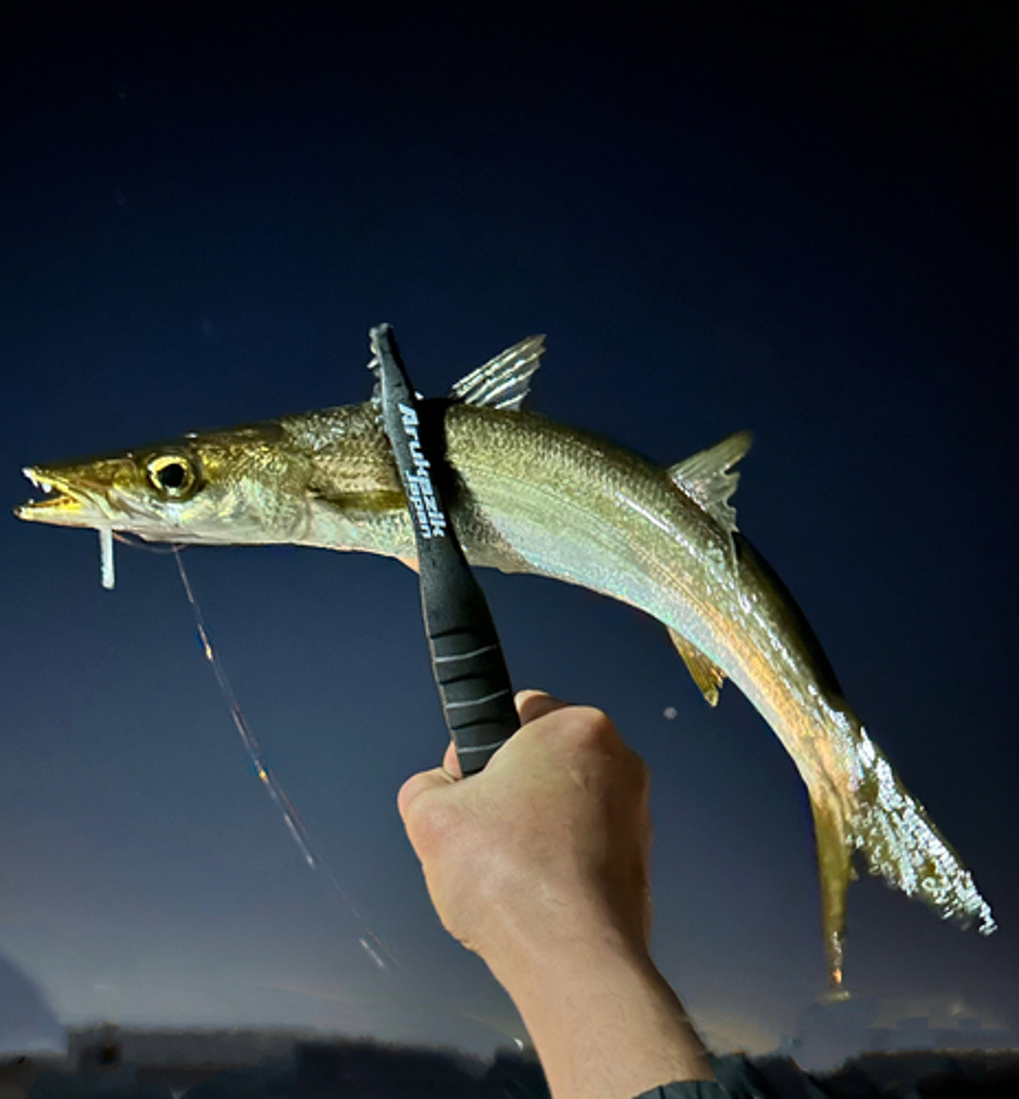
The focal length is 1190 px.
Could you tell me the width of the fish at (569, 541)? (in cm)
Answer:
4.9 centimeters or so.
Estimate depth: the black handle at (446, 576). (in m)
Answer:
I'd estimate 0.362 meters.
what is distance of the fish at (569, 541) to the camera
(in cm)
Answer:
I'd estimate 40.4 centimeters.
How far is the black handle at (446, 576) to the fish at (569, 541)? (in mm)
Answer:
59 millimeters
